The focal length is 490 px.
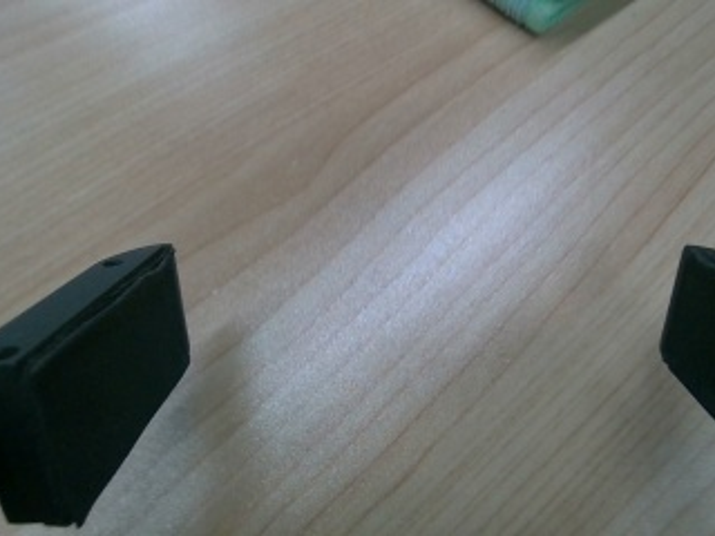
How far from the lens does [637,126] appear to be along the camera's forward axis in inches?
5.17

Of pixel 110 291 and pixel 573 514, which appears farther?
pixel 573 514

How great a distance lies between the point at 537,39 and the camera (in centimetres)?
14.6

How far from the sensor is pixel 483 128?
13.3 cm

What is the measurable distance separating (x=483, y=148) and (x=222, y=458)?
0.099 meters

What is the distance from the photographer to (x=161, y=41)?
0.496 feet

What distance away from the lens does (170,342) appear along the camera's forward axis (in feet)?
0.278

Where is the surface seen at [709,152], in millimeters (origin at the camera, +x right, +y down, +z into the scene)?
(97, -32, 126)

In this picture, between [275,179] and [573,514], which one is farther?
[275,179]

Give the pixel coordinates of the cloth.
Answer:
(532, 12)

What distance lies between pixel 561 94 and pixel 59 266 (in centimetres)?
14.1

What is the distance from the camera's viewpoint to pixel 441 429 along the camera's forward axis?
0.331 feet

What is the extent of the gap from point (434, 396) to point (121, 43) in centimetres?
13.8

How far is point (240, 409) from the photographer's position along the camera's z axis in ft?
0.344

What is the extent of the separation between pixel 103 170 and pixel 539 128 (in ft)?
0.388

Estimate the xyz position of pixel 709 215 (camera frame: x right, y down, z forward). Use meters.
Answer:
(0.091, -0.014, 0.119)

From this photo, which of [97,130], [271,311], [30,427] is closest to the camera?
[30,427]

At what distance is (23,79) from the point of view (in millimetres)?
147
